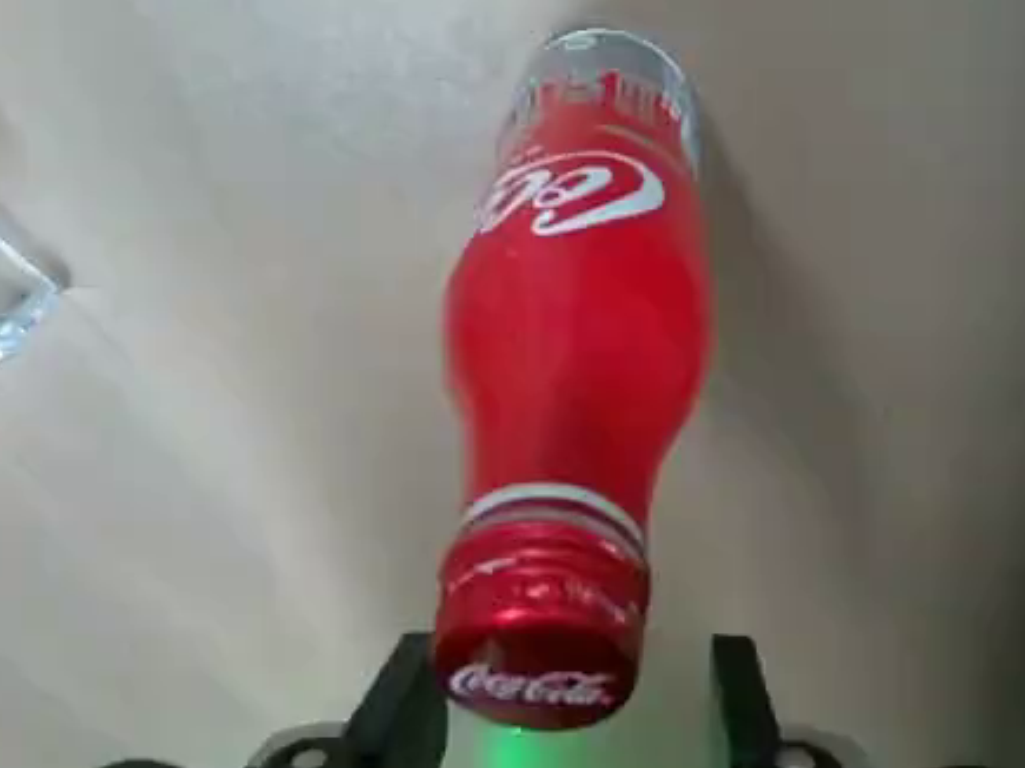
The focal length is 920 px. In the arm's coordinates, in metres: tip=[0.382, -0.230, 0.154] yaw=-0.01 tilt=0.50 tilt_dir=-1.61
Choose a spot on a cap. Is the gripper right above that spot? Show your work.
Cap: pixel (543, 653)
Spot straight below the gripper: (616, 244)
Offset right in the image: about 0.000 m
Offset up in the image: about 0.040 m (measured parallel to the ground, though from here the point appears below the landing spot)
Image right, in the arm's axes = (cos(yaw), sin(yaw)) = (cos(-0.01), sin(-0.01)) = (1.000, -0.010)
Image up, in the arm's axes = (-sin(yaw), cos(yaw)) = (0.010, 1.000)
Move = offset right * image right + offset up * image up = 0.000 * (1.000, -0.010) + 0.040 * (0.010, 1.000) = (0.000, 0.040) m
Target = tip + move = (0.382, -0.230) + (0.000, 0.040) = (0.382, -0.190) m
Distance to move = sqrt(0.000^2 + 0.040^2) = 0.040 m
Lined up (within 0.02 m)? 0.040 >= 0.02, so no
